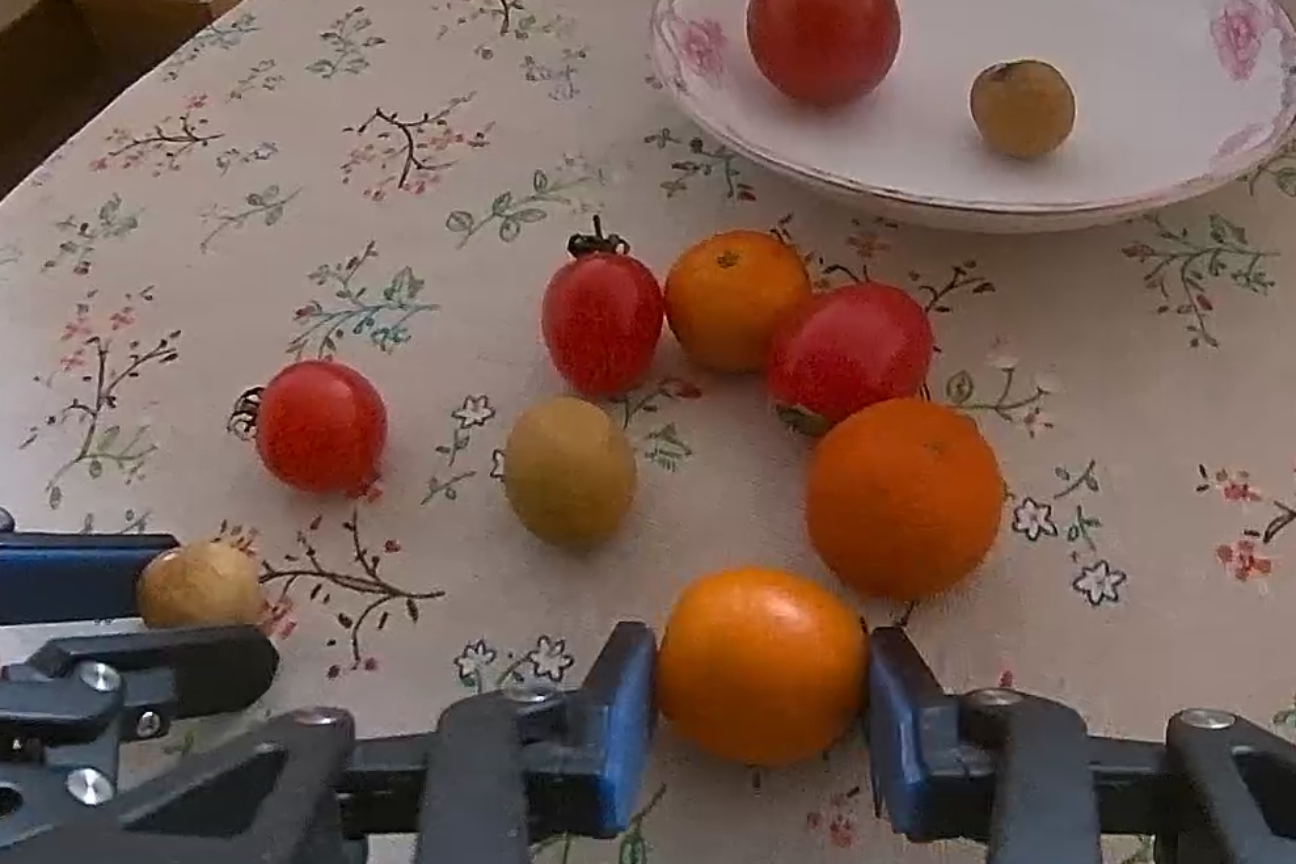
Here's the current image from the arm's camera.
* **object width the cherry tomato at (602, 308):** 0.028 m
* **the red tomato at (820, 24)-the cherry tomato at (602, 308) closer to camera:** the cherry tomato
